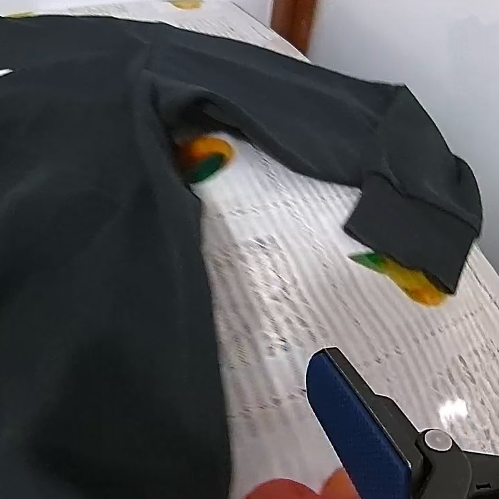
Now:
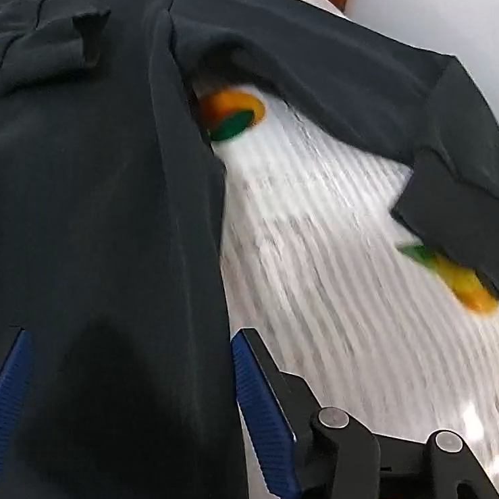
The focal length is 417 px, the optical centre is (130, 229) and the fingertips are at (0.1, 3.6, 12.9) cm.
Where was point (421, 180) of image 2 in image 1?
[370, 200]
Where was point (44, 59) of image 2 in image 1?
[39, 116]
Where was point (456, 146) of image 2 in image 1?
[402, 167]
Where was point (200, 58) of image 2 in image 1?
[178, 113]
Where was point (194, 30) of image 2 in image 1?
[172, 89]
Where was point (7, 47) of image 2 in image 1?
[6, 106]
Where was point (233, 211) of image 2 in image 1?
[210, 236]
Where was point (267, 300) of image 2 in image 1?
[241, 305]
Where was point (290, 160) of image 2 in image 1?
[256, 193]
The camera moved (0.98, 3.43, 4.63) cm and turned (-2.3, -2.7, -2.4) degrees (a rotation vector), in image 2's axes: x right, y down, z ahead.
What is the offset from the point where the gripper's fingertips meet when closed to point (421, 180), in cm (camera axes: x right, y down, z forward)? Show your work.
In image 1: (370, 200)
Lens distortion: too large to triangulate
Depth ~ 19.5 cm
Right of the camera ~ 16.7 cm
Down from the camera ~ -2.8 cm
From the fingertips = (right, down, depth) - fingertips = (16.7, -2.8, 19.5) - (0.1, 3.6, 12.9) = (16.6, -6.4, 6.6) cm
Between the fingers? no
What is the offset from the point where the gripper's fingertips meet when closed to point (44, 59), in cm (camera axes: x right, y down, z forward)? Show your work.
In image 1: (39, 116)
Lens distortion: too large to triangulate
Depth ~ 25.1 cm
Right of the camera ~ -5.6 cm
Down from the camera ~ -11.1 cm
From the fingertips = (right, down, depth) - fingertips = (-5.6, -11.1, 25.1) - (0.1, 3.6, 12.9) = (-5.7, -14.7, 12.2) cm
Between the fingers? no
